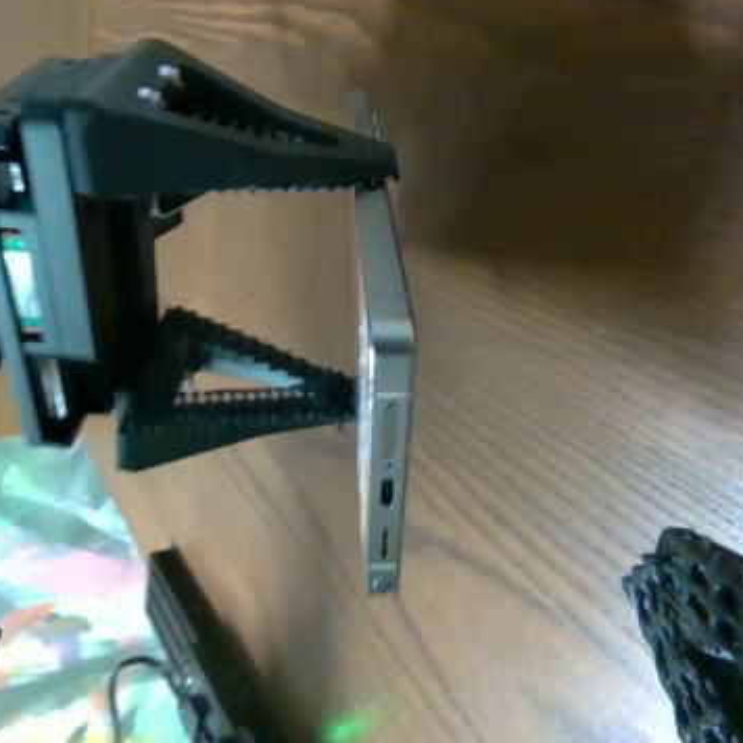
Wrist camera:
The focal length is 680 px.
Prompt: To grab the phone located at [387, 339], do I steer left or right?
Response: Right

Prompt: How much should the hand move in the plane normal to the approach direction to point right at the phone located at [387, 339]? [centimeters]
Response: 1.8 cm to the right, 2.7 cm up

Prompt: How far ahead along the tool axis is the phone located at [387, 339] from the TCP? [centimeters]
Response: About 3.4 cm

